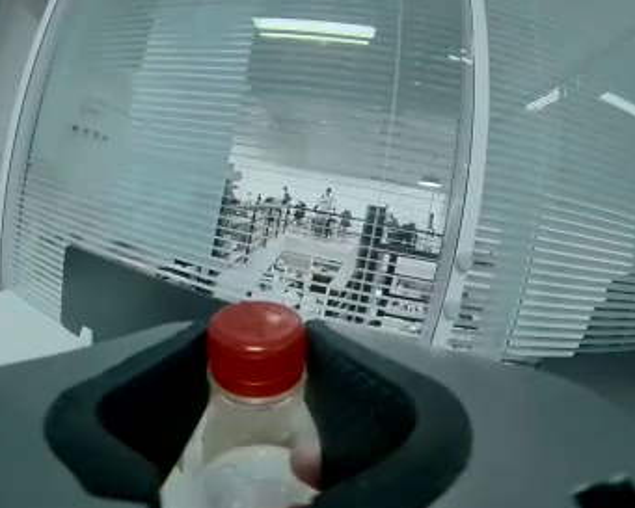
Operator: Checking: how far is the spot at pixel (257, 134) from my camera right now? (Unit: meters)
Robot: 0.556
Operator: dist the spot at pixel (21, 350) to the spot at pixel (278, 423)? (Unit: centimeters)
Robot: 75.3
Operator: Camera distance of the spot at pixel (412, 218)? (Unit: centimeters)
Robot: 57.2
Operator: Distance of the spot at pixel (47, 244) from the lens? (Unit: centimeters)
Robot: 60.7
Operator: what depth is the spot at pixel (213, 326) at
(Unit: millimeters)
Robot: 99
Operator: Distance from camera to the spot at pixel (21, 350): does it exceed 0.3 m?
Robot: yes
